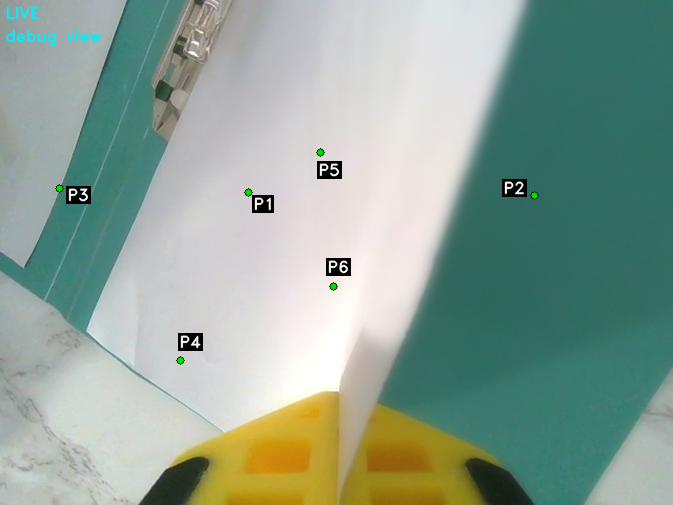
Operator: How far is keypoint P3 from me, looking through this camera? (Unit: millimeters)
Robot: Its depth is about 214 millimeters.
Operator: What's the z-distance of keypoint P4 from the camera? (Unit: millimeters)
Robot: Keypoint P4 sits about 195 millimeters away.
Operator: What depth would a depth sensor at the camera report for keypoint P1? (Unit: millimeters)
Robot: 184 millimeters.
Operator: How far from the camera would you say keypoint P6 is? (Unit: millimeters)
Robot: Close to 172 millimeters.
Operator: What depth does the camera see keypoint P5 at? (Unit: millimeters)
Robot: It's about 173 millimeters away.
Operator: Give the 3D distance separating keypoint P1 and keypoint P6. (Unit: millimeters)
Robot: They're about 57 millimeters apart.
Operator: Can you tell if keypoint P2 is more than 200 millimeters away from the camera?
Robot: nope
